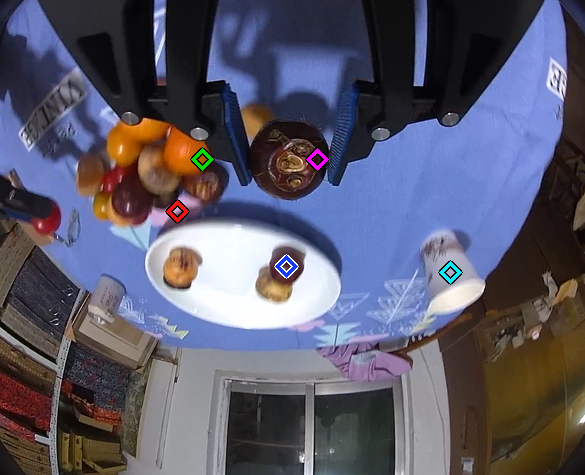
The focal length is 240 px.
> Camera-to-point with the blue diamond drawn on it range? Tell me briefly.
Its depth is about 9.7 inches.
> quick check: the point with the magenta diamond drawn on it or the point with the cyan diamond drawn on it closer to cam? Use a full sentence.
The point with the magenta diamond drawn on it is closer.
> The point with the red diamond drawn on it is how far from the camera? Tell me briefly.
Estimated at 9.4 inches.
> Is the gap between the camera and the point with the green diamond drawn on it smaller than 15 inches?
yes
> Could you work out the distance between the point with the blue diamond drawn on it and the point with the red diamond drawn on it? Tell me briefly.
5.3 inches or so.
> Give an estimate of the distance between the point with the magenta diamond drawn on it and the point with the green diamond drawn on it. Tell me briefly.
I get 3.6 inches.
